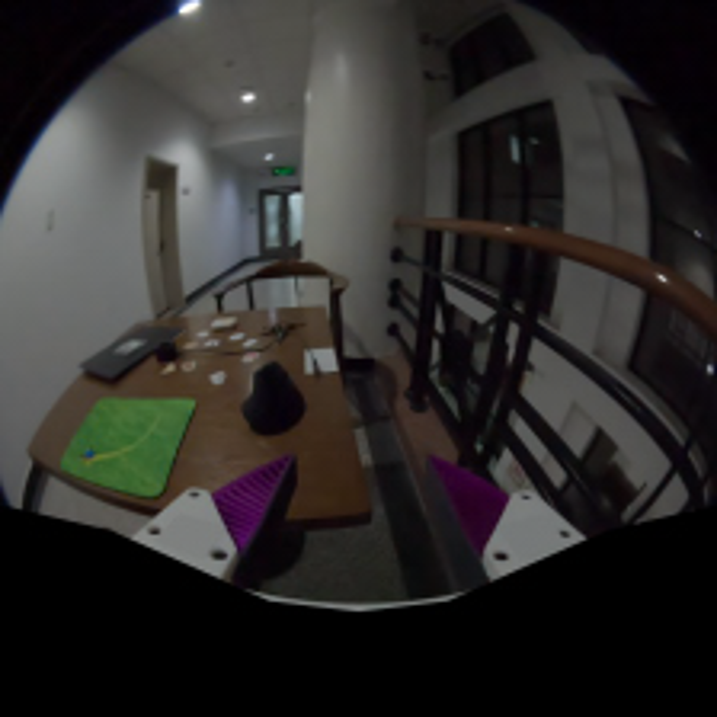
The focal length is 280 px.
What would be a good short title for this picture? Gripper Beside a Cluttered Hallway Table
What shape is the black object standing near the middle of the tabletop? Roughly a rounded cone
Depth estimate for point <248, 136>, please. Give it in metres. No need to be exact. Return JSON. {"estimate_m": 3.1}
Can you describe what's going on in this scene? A gripper with purple ridged fingers is held in front of a wooden table in a dim indoor corridor. The table holds a green mat, a dark flat object, a black cone-like object and a scatter of small pale pieces. A railing and dark windows run along the right, and a hallway stretches away behind.
